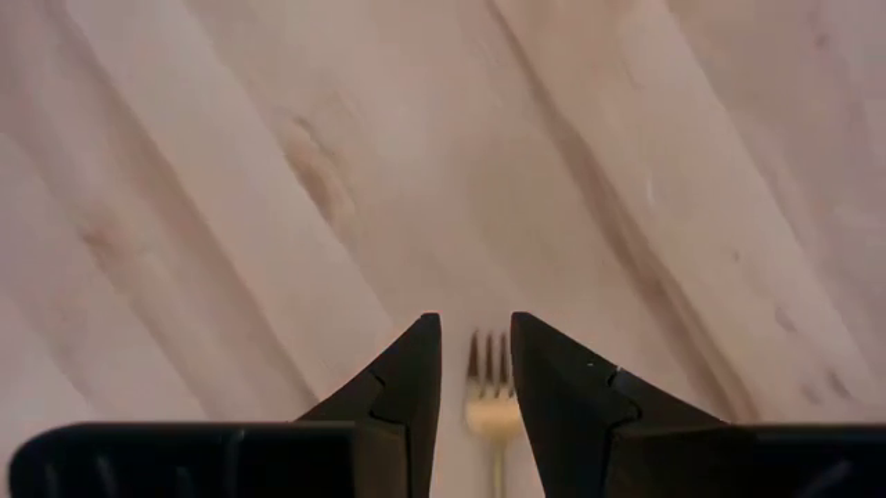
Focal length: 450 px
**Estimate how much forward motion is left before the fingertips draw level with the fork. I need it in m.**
approximately 0.044 m

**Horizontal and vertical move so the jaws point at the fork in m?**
right: 0.010 m, then down: 0.066 m

